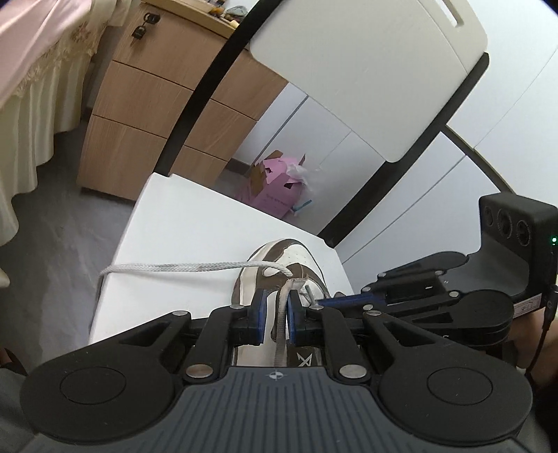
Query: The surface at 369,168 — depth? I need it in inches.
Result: 28.5
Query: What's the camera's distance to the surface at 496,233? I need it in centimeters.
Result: 15.0
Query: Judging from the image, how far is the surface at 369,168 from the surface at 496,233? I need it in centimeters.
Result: 61.4
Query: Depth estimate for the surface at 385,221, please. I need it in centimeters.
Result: 65.1
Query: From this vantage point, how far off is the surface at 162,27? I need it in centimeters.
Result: 36.7
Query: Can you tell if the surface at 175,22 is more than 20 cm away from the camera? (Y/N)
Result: Y
